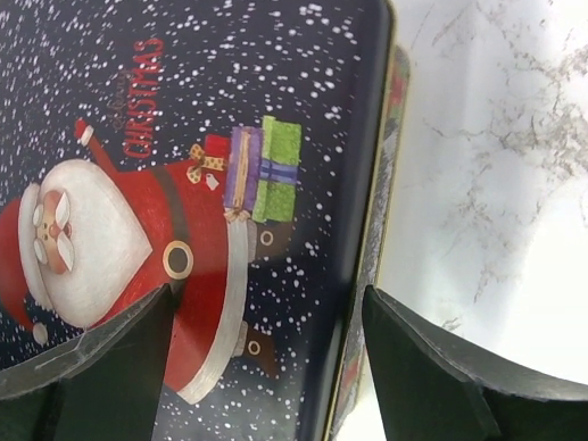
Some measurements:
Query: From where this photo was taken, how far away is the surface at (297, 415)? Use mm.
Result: 134 mm
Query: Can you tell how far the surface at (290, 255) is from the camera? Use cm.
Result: 13.2 cm
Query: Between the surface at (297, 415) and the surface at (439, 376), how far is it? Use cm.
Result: 6.5 cm
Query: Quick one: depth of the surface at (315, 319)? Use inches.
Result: 5.1 in
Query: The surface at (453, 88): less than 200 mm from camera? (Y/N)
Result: Y
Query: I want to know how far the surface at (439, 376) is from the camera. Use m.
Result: 0.083 m
